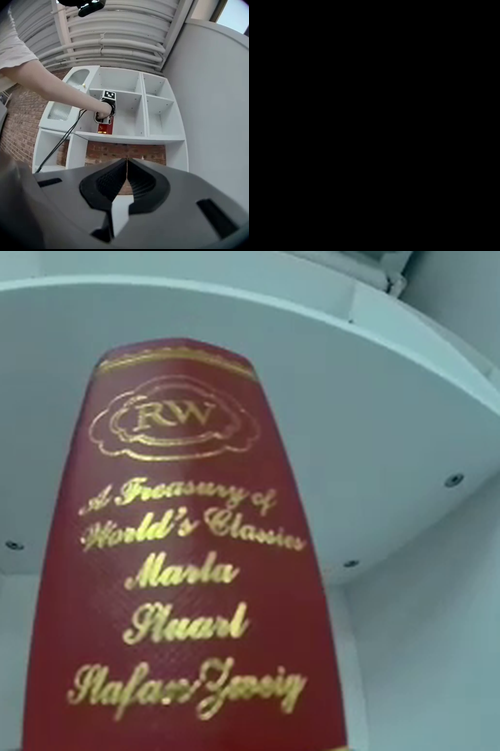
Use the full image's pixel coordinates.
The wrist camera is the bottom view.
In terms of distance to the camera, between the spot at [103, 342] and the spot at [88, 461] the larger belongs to the spot at [103, 342].
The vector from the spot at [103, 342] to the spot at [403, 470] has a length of 180 millimeters.
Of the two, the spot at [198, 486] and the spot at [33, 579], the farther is the spot at [33, 579].
